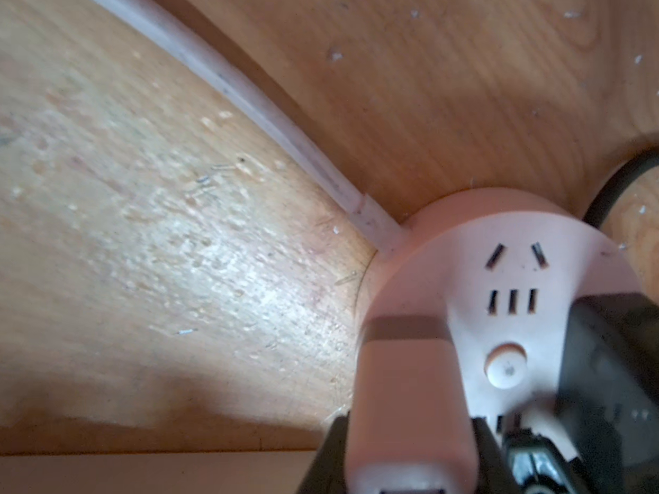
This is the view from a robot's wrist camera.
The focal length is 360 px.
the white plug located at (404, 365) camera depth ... 0.08 meters
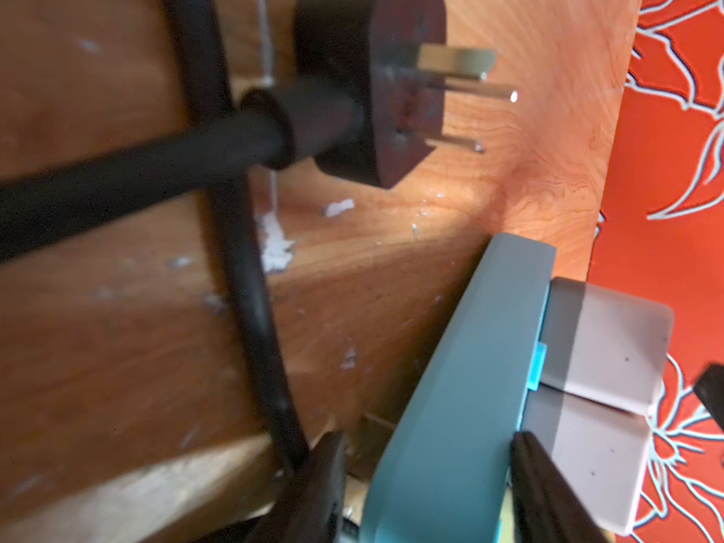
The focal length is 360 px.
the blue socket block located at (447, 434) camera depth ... 0.09 meters
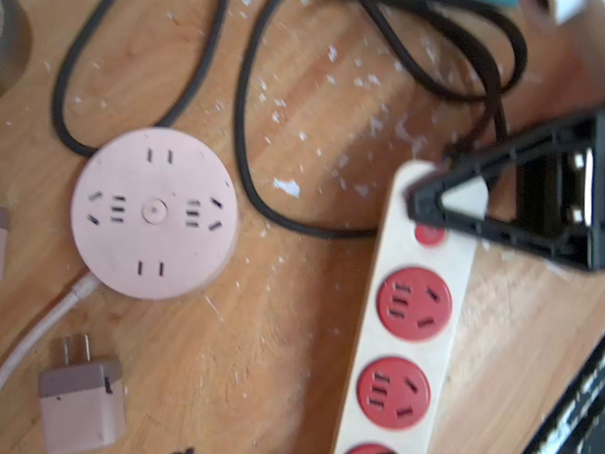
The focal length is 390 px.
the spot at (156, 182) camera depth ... 0.24 meters
